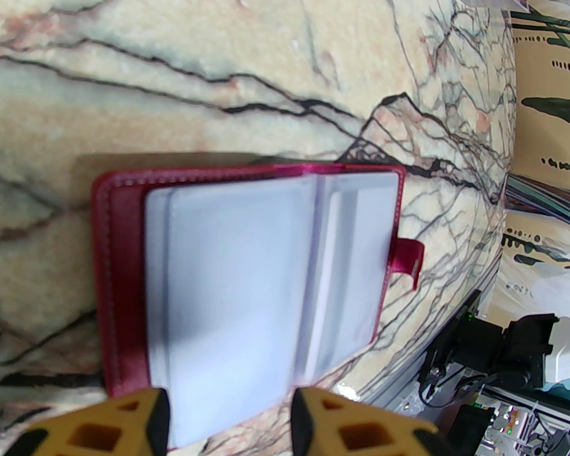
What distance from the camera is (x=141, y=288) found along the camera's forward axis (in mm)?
90

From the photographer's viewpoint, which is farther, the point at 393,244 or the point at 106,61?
the point at 393,244

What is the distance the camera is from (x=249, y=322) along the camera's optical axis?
122 mm

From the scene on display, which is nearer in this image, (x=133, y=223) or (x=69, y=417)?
(x=69, y=417)

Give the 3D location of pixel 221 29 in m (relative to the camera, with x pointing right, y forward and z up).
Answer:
(-0.017, 0.097, 0.058)

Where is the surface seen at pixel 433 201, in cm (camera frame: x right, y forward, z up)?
(10.7, 24.7, 1.8)

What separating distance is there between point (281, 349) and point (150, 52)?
113 millimetres

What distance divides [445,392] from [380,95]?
1.880 feet

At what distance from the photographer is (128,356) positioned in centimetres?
9.3

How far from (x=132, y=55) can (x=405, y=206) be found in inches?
6.80

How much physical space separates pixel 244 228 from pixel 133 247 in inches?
1.37

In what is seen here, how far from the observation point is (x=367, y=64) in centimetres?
15.4

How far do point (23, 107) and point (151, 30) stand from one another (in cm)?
3.9

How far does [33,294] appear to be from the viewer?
7.5 cm

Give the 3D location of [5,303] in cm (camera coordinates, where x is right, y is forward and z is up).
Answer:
(-6.7, 7.0, -1.9)

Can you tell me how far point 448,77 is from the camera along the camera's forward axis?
9.23 inches

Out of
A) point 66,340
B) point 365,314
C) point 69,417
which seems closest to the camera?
point 69,417

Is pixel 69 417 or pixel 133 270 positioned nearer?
pixel 69 417

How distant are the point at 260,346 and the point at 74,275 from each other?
0.072m

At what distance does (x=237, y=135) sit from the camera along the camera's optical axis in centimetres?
11.1

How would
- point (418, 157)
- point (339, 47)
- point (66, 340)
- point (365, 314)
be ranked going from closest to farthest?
point (66, 340), point (339, 47), point (365, 314), point (418, 157)

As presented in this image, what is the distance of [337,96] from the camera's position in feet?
0.468

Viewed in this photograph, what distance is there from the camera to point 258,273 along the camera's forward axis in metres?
0.119
